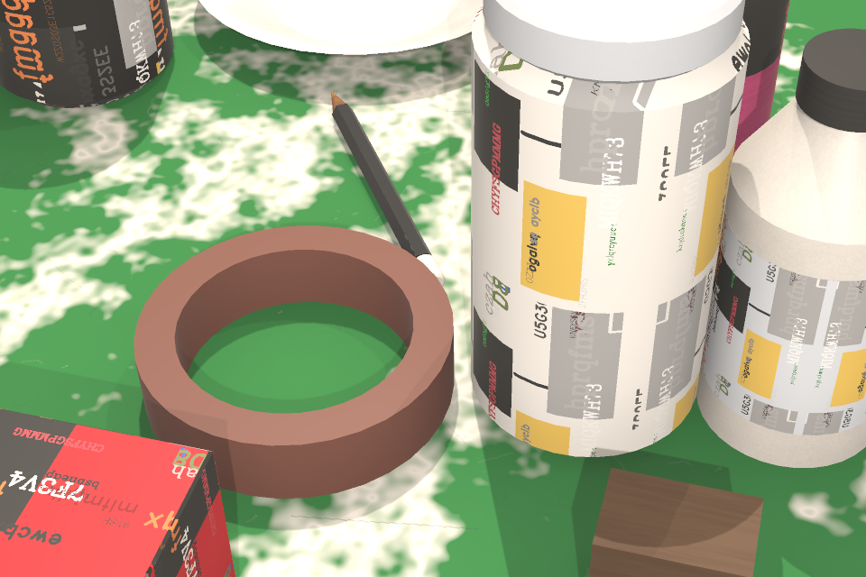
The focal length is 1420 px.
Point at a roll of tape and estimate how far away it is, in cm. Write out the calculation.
Pixel: (309, 438)
Edge pixels: (137, 369), (453, 355)
Size in the image = √((453 − 137)² + (369 − 355)²) = 316 px
Real size ≈ 9.8 cm
Depth = focal length × real size / size in the image = 1420 × 9.8 / 316 = 44.0 cm
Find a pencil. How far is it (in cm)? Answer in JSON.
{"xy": [382, 186], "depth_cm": 53.2}
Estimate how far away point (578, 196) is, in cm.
36.8
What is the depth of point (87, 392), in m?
0.466
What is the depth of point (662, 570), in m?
0.369
